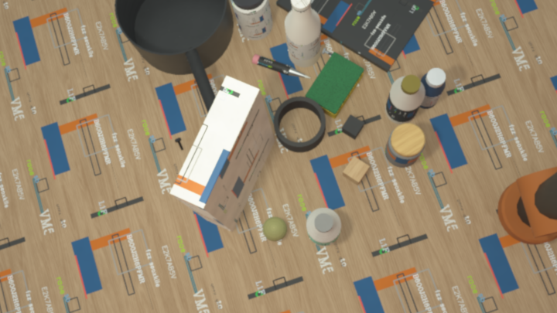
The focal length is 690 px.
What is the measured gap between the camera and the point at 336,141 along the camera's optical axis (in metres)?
1.258

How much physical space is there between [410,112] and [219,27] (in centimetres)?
35.9

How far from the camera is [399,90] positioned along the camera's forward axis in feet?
3.736

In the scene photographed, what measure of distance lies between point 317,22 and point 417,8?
0.241 meters

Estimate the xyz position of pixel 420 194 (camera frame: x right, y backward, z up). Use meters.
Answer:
(0.250, -1.229, -0.067)

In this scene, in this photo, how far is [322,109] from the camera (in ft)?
4.101

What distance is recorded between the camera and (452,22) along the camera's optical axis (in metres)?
1.291

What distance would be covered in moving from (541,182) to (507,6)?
391 millimetres

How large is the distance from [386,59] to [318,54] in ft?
0.409

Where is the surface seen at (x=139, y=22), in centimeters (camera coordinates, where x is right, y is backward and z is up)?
(-26.7, -132.7, 25.7)

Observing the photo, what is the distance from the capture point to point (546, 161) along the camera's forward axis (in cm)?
122.7

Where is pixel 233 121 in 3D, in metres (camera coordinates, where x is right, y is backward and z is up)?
(-0.062, -0.955, 0.048)

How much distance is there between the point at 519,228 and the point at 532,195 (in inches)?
4.57

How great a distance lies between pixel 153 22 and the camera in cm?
132.6

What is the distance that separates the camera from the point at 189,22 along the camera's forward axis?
4.332 feet

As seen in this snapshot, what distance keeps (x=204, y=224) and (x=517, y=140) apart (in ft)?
1.885

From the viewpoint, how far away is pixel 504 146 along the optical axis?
123.7cm

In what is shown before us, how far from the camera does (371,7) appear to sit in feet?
4.241
